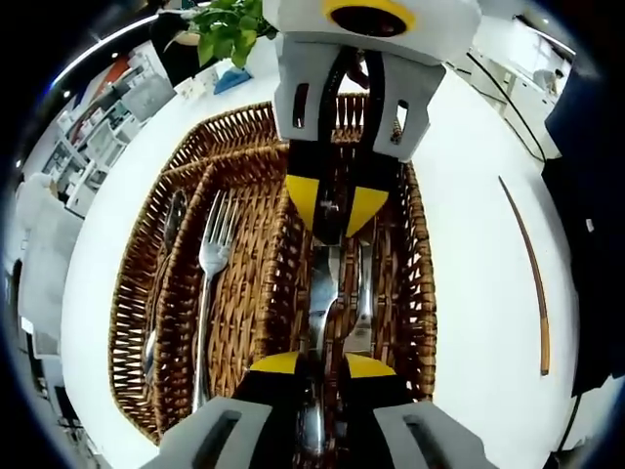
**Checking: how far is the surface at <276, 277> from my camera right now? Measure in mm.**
110

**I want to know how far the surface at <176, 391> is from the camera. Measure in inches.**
3.8

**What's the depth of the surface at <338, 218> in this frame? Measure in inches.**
5.6

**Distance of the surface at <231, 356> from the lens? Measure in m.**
0.122

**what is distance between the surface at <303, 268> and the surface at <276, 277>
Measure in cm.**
3.6

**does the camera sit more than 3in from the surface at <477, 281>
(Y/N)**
Y

